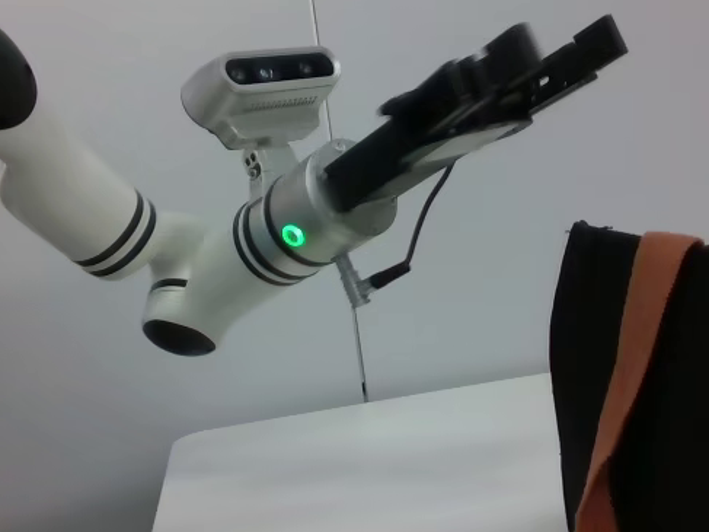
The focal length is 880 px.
Measured in 3D, the distance from the spot at (64, 94) to the spot at (635, 280) is sixty-five centimetres.
From the lens, the spot at (414, 203) is about eighty-seven centimetres away.
Between the spot at (635, 280) and the spot at (64, 94), the one closer to the camera is the spot at (635, 280).
As the crow flies, the spot at (414, 203) to the spot at (465, 299) is eleven centimetres.
From the lens, the spot at (465, 299) is about eighty-nine centimetres away.
In camera coordinates, the spot at (533, 244) has a depth of eighty-nine centimetres.
Measured in 3D, the distance from the spot at (434, 0) to the spot at (533, 244) is twenty-six centimetres.
